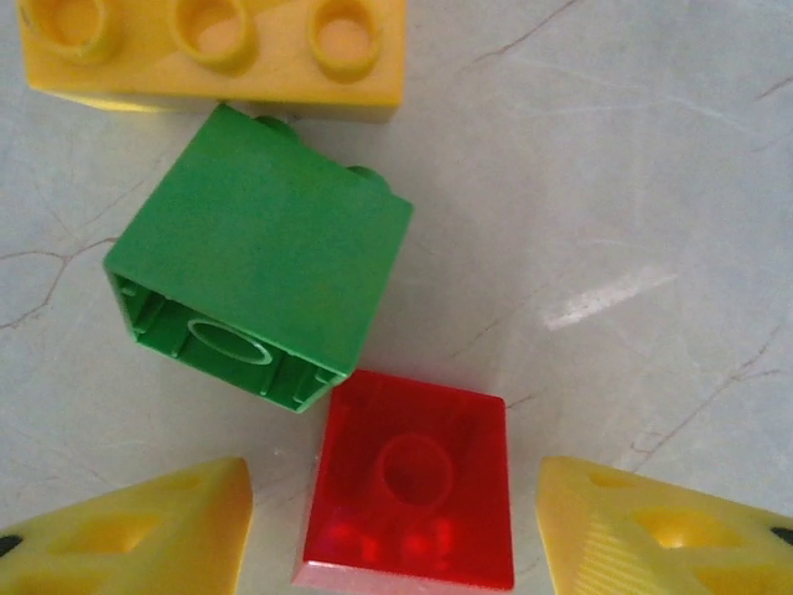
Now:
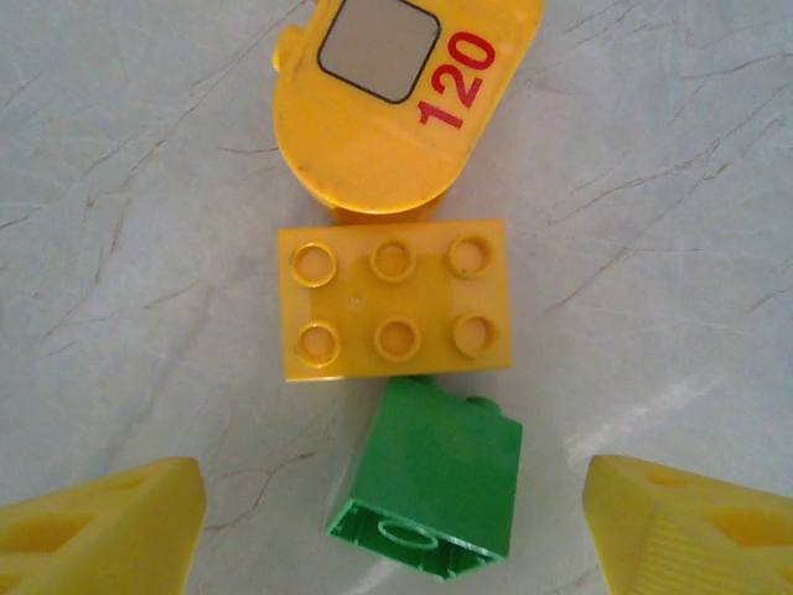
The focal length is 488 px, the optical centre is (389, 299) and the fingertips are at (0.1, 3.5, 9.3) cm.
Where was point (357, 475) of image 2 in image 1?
[129, 231]
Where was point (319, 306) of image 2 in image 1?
out of view
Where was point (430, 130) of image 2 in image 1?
out of view
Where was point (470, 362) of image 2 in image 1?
[337, 88]
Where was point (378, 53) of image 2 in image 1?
out of view
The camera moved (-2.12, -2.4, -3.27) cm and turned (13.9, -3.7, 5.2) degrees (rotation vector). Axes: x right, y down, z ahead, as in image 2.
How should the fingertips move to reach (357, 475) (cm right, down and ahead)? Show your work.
In image 1: (129, 231)
Lens distortion: small
Corrected for the turn = (129, 231) rotated by (-13.9, 3.7, -5.2) degrees = (168, 372)
Parallax in x = 168 − 357 = -189 px
Pixels from centre = 168 − 389 = -221 px
Depth = (focal length × move right − pixels from centre × move ahead) ÷ parallax = (488 × (-2.12) − (-221) × (-3.27)) ÷ (-189) = (-1034.56 − 722.67) ÷ (-189) = -1757.23 ÷ (-189) = 9.3 cm
Right of the camera = (x − centre x) × depth ÷ focal length = (357 − 389) × 9.3 ÷ 488 = -0.6 cm
Down from the camera = (y − centre y) × depth ÷ focal length = (475 − 299) × 9.3 ÷ 488 = 3.4 cm
From the fingertips = (right, down, depth) − fingertips = (-0.6, 3.4, 9.3) − (0.1, 3.5, 9.3) = (-0.7, -0.1, 0.0) cm
Between the fingers? yes
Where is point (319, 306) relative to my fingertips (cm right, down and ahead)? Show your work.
In image 1: out of view, so can't triangulate
Depth ≈ 9.9 cm
Right of the camera = (x − centre x) × depth ÷ focal length = (319 − 389) × 9.9 ÷ 488 = -1.4 cm
Down from the camera = (y − centre y) × depth ÷ focal length = (306 − 299) × 9.9 ÷ 488 = 0.1 cm
From the fingertips = (right, down, depth) − fingertips = (-1.4, 0.1, 9.9) − (0.1, 3.5, 9.3) = (-1.5, -3.4, 0.6) cm
Between the fingers? no
